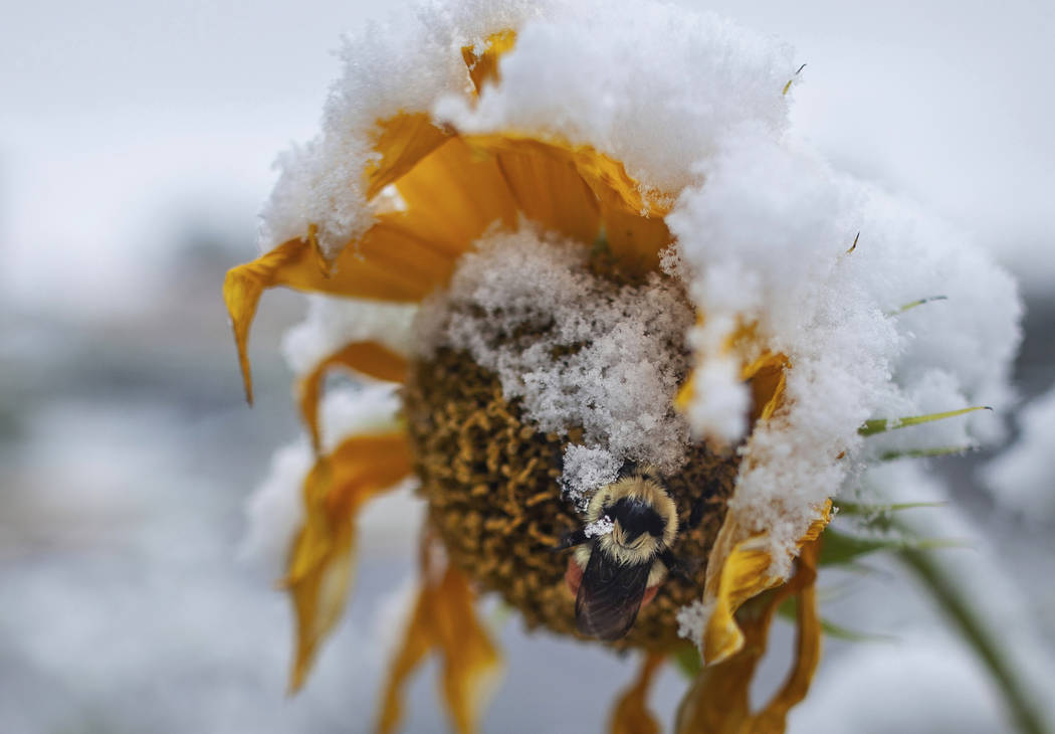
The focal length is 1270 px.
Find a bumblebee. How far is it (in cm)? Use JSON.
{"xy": [621, 552], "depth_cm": 10.7}
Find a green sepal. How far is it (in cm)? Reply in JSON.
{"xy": [911, 420], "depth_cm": 11.0}
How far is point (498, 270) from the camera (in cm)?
12.2
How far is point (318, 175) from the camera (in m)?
0.11
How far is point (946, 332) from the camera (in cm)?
12.2
